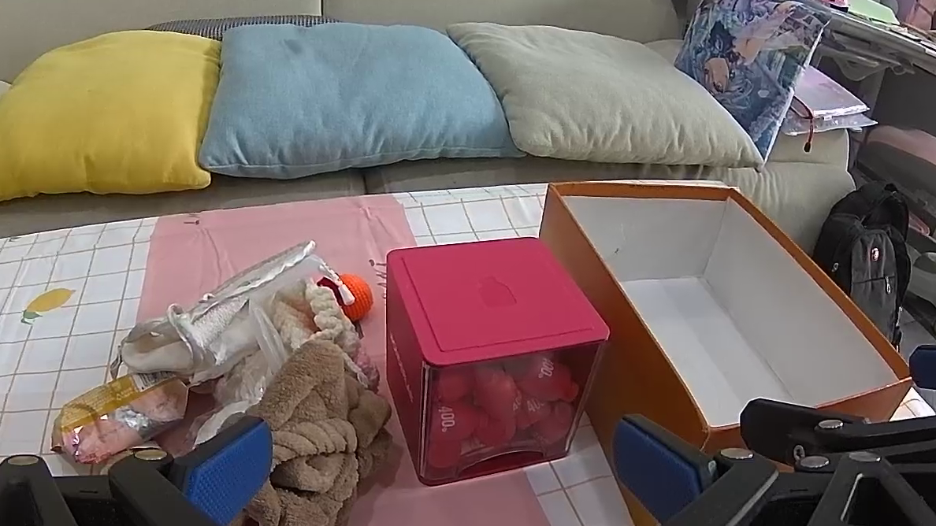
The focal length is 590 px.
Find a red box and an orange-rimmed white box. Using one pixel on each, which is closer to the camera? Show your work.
Red box: at (494, 338), depth ≈ 33.9 cm
Orange-rimmed white box: at (717, 309), depth ≈ 56.9 cm
Comparison: 33.9 < 56.9
Answer: red box
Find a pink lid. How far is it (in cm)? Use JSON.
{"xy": [489, 299], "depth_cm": 36.8}
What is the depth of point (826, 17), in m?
0.819
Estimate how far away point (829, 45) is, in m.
1.166
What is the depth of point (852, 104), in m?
0.992
